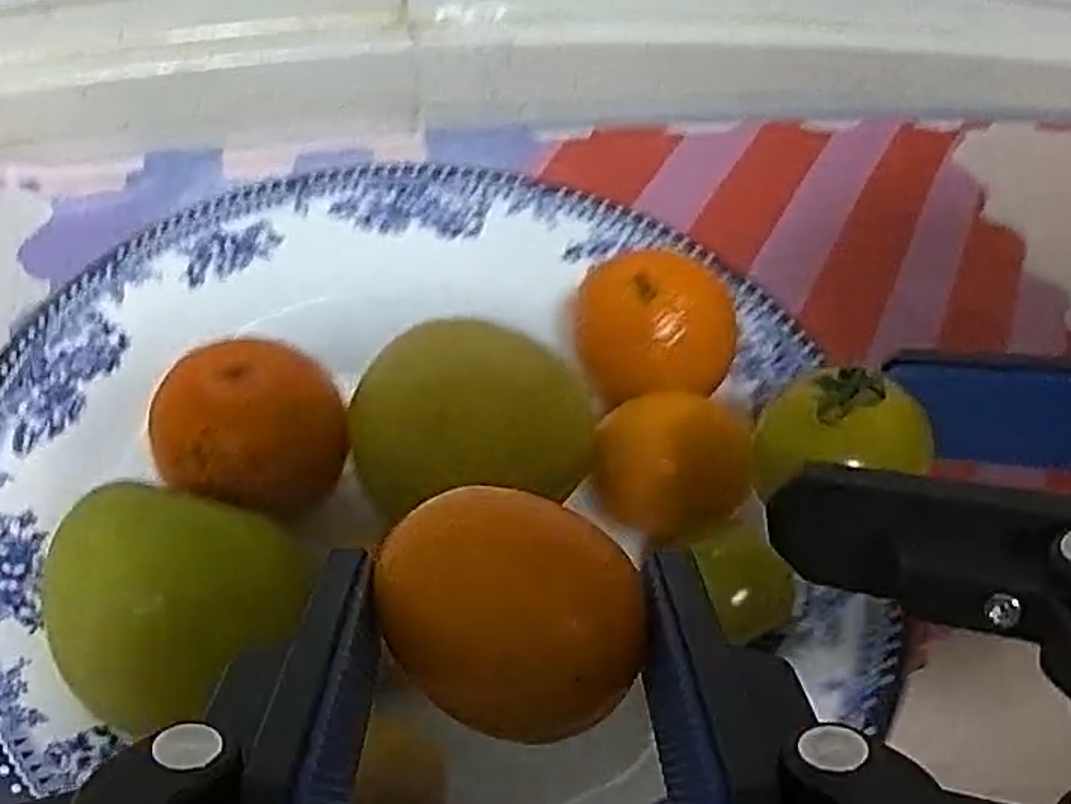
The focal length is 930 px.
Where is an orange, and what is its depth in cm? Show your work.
Location: (510, 613)
Edges: (404, 520), (617, 701)
Apparent size = √((617 - 404)² + (701 - 520)²) = 280 px
Physical size ≈ 3.4 cm
Depth = focal length × physical size / apparent size = 930 × 3.4 / 280 = 11.3 cm
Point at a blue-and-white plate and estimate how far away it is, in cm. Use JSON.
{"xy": [21, 400], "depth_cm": 20.0}
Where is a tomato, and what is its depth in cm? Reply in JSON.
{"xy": [842, 432], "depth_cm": 14.8}
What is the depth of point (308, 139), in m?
0.28
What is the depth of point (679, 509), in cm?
18.9
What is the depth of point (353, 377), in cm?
22.6
